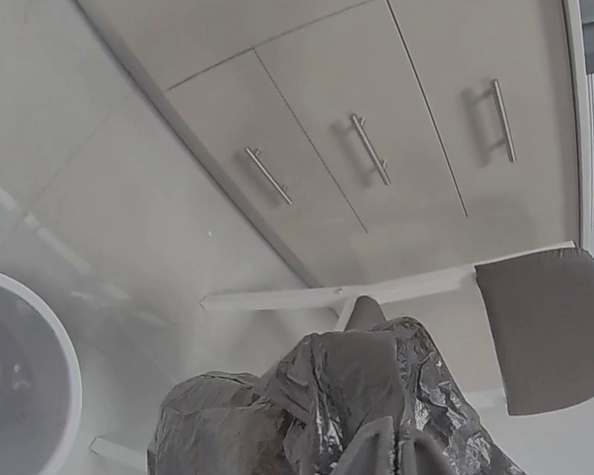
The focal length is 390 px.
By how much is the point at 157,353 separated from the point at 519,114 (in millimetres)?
784

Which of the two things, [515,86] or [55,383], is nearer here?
[55,383]

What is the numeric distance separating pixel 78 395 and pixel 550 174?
0.748m

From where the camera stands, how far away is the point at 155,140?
81.3 centimetres

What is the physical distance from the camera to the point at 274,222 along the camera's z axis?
3.009ft

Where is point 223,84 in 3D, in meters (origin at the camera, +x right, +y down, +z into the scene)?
(-0.131, -0.258, 0.645)

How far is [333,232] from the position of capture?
88.0 centimetres

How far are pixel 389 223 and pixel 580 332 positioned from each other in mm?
430

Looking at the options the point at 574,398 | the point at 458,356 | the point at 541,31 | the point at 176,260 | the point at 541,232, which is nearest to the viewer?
the point at 541,31

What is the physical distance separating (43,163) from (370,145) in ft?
1.810

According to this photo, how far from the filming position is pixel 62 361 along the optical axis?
1.285ft

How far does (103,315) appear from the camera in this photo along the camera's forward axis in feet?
2.235

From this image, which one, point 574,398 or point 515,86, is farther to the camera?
point 574,398

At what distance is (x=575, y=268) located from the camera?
45.0 cm

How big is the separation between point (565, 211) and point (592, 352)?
26.9 centimetres

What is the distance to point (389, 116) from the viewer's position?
0.593m

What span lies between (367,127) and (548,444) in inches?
44.02

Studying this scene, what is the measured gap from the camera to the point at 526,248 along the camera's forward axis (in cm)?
72.3

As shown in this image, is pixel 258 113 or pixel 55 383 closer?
pixel 55 383

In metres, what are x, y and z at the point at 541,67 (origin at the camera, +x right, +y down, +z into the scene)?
(0.328, -0.241, 0.437)

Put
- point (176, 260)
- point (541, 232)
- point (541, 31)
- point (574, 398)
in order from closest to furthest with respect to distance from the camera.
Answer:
point (541, 31)
point (574, 398)
point (541, 232)
point (176, 260)

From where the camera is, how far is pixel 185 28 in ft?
1.901

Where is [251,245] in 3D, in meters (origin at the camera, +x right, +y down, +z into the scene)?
(-0.120, 0.021, 1.037)
